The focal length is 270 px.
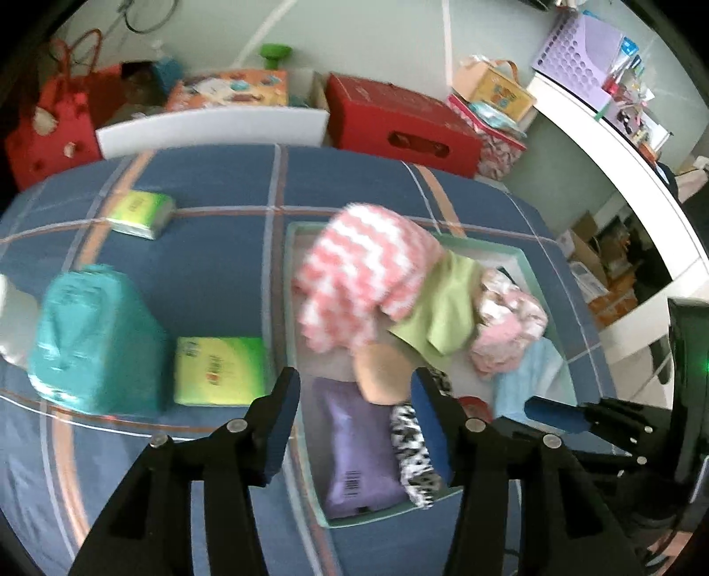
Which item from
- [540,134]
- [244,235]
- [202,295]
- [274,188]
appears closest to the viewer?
[202,295]

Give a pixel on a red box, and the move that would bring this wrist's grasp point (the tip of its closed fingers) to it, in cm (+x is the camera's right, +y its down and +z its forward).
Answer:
[399, 124], offset (8.8, -37.8, 30.3)

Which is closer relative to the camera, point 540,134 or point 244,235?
point 244,235

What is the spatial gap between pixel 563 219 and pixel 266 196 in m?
1.677

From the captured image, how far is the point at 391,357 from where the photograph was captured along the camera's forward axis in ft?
0.649

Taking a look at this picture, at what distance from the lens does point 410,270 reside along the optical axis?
17.3cm

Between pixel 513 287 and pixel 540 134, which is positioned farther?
pixel 540 134

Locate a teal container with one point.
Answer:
(89,341)

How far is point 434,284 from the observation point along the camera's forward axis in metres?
0.218

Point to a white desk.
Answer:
(621, 146)

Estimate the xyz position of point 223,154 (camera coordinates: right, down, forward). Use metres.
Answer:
(-0.173, -0.200, 0.295)

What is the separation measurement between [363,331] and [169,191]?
0.881 ft

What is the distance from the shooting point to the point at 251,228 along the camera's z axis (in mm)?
247

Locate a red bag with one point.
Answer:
(49, 133)

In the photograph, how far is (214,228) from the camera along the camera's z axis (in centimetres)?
23.6

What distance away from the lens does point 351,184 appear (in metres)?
0.322

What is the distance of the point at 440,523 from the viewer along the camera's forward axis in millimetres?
163

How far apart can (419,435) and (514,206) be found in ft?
1.570

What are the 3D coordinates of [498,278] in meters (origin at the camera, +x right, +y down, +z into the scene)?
(0.134, -0.024, 0.226)

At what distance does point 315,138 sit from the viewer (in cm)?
38.4

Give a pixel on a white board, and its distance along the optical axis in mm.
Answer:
(213,129), 315 mm

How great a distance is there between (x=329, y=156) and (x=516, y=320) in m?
0.319
